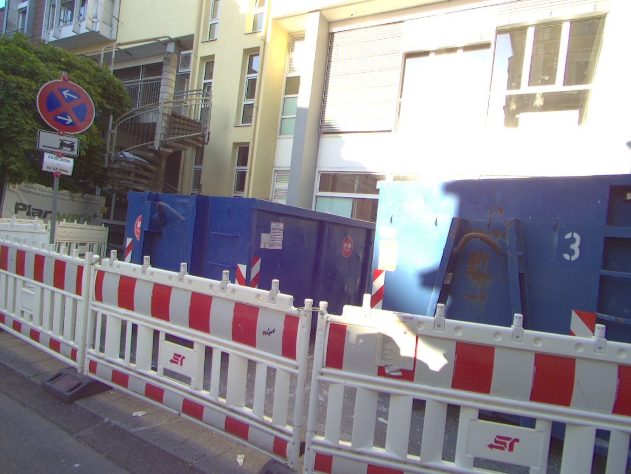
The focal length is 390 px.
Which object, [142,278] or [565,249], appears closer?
[565,249]

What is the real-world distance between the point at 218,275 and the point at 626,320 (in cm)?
360

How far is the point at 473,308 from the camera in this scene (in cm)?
336

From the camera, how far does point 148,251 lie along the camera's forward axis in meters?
4.90

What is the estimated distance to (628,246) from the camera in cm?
279

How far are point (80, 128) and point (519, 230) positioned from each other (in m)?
5.01

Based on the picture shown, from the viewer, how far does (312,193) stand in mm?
11835

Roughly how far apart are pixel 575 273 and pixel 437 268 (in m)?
1.09

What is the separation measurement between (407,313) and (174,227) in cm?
290

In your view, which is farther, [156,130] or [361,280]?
[156,130]

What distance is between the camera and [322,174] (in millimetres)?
11893

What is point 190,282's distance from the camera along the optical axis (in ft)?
14.0

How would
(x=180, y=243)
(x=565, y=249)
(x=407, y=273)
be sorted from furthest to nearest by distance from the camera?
(x=180, y=243), (x=407, y=273), (x=565, y=249)

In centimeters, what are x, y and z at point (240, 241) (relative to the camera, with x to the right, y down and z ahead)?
(-78, 5, 405)

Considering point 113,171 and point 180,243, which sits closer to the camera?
point 180,243

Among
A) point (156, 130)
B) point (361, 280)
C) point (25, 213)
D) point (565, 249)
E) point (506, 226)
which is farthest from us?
point (156, 130)

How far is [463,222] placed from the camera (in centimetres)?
337

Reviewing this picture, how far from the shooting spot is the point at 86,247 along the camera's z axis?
976cm

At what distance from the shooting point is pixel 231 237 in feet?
13.2

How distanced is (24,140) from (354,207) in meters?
7.88

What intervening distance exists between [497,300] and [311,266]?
7.57ft

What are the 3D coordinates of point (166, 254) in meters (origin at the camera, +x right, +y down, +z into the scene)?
(-1.83, 0.21, 4.82)

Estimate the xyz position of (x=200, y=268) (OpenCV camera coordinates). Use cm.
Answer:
(-128, 34, 437)
